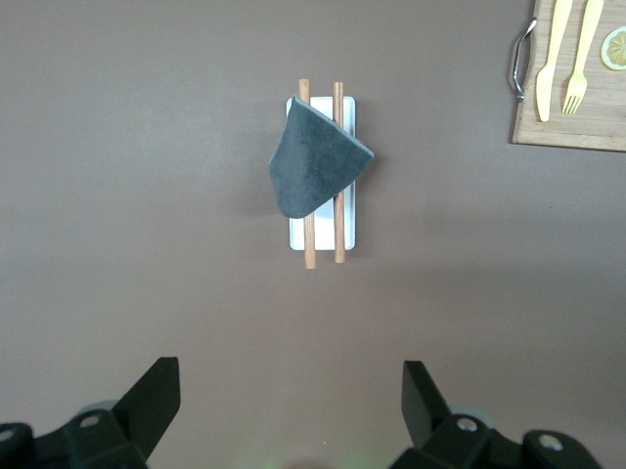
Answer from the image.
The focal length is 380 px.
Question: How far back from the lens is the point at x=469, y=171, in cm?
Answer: 60.0 centimetres

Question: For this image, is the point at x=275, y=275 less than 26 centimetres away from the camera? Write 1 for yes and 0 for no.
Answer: 0

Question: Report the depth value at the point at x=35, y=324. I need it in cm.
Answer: 67.7 centimetres

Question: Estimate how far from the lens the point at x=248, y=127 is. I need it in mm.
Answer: 603 millimetres

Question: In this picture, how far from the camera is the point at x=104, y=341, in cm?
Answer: 67.7 centimetres

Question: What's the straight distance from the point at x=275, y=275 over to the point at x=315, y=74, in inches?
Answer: 12.9 inches

